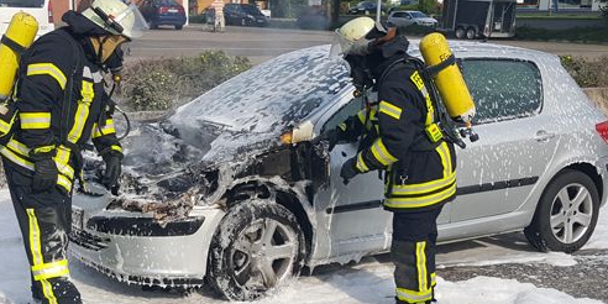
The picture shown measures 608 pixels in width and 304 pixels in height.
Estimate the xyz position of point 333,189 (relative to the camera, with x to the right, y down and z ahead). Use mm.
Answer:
(184, 239, 5461)

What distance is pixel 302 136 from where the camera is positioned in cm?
532

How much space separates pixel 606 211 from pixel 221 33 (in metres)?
30.8

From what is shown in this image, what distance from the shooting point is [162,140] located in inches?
232

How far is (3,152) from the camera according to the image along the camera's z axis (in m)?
4.63

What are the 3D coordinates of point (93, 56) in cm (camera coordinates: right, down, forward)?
(-115, -52, 475)

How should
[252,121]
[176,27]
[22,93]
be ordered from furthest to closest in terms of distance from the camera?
[176,27] → [252,121] → [22,93]

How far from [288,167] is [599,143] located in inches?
108

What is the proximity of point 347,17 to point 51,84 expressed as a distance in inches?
2005

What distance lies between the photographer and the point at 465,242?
7.12 meters

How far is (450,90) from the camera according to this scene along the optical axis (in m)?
4.86

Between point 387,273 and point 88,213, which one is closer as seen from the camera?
point 88,213

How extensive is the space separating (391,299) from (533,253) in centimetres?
180

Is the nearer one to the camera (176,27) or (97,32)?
(97,32)

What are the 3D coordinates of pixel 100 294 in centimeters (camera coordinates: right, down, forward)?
(-128, 90, 543)

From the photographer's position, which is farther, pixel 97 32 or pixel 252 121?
pixel 252 121

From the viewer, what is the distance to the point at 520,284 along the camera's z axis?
5.85m

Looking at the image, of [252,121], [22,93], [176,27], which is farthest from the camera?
[176,27]

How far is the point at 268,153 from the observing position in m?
5.28

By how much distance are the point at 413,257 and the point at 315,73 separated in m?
1.79

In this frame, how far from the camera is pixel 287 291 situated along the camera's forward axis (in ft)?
17.8

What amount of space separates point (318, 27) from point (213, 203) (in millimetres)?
49743

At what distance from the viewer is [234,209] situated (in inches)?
202
